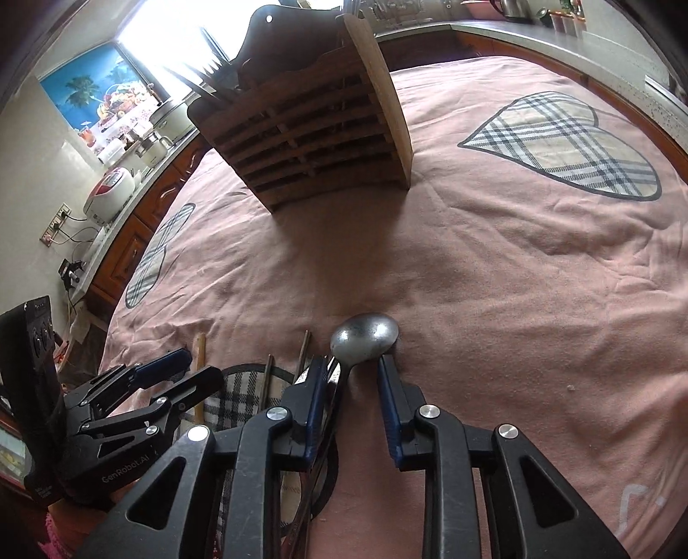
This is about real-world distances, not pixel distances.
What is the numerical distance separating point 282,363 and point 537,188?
20.3cm

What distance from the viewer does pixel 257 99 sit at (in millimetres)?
137

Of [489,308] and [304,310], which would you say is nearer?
[489,308]

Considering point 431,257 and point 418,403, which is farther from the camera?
point 431,257

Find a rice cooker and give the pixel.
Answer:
(107, 196)

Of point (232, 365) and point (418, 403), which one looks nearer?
point (418, 403)

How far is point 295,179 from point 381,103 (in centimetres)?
10.0

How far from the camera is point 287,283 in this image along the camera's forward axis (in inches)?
7.11

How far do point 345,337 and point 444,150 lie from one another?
0.596 ft

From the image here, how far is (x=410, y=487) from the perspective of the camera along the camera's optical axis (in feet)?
0.299

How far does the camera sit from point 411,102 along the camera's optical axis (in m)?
0.270

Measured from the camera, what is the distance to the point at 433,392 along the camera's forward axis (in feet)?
0.356

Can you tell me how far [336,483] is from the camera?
0.340 feet

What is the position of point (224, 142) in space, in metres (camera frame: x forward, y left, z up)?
(0.175, 0.104, 0.127)

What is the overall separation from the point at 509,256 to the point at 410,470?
0.378 ft

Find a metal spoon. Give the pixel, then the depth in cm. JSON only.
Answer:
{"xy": [363, 336], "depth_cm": 12.6}

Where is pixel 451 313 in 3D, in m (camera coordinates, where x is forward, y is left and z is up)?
(0.123, -0.050, -0.009)

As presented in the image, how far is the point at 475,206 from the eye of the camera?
0.151 metres

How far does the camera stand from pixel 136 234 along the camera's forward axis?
0.833 m
